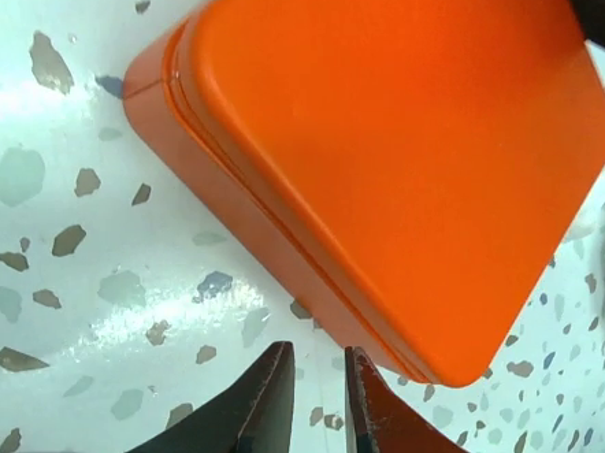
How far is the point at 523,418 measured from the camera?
0.365 metres

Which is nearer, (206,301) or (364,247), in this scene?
(364,247)

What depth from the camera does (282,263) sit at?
0.735 feet

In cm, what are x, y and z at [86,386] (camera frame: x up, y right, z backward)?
(-6.3, -8.5, -21.3)

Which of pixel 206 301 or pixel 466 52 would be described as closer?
pixel 466 52

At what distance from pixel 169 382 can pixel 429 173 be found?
0.140 metres

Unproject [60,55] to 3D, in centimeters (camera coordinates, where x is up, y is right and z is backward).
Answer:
(6.1, -8.6, -20.2)

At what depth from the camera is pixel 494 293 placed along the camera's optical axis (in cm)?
22.8

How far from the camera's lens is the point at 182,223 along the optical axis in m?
0.229

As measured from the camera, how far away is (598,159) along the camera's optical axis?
271 mm

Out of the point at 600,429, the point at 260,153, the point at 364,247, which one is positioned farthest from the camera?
the point at 600,429

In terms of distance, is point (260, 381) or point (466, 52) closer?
point (260, 381)

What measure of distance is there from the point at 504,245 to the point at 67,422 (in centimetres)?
19.5

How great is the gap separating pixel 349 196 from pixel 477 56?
0.088 m

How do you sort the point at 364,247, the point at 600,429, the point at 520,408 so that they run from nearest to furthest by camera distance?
the point at 364,247, the point at 520,408, the point at 600,429

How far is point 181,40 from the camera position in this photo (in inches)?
6.54

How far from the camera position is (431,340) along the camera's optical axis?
0.209 meters

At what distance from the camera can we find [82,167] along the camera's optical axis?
0.683ft

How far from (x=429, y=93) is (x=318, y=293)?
0.092m

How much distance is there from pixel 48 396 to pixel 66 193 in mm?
77

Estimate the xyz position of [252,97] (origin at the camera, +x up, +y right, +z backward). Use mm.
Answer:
(38, -15, -165)

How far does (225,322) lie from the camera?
24.1cm
